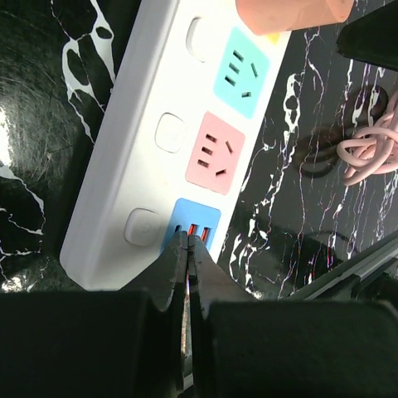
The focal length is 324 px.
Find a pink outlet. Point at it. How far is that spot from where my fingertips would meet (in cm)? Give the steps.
Where the fingertips would meet: pixel (188, 244), depth ≈ 14.9 cm
Pink outlet: pixel (215, 153), depth ≈ 15.9 cm
Ahead = object depth - fingertip depth = 15.9 - 14.9 = 1.0 cm
Right of the fingertips ≈ 1.3 cm
Down from the fingertips ≈ -4.3 cm
Total distance = √(ahead² + right² + down²) = √(1.0² + 1.3² + (-4.3)²) = 4.6 cm
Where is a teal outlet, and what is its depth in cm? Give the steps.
Position in the image: (240, 70)
Edge pixels: (231, 106), (252, 42)
Apparent size = √((252 - 231)² + (106 - 42)²) = 67 px
True size ≈ 3.3 cm
Distance = focal length · true size / apparent size = 324 · 3.3 / 67 = 16.0 cm
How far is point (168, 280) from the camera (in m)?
0.091
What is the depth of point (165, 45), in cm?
12.6
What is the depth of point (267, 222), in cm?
26.2
